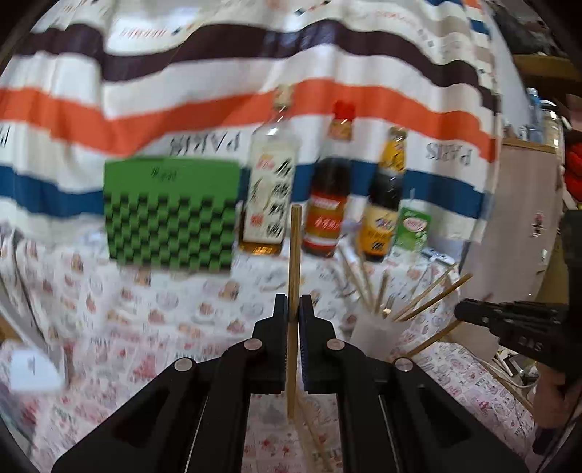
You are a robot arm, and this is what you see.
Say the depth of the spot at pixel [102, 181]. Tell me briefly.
0.242 m from the camera.
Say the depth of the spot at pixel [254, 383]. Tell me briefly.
0.064 m from the camera.
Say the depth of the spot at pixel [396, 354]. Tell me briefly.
0.348 m from the camera.
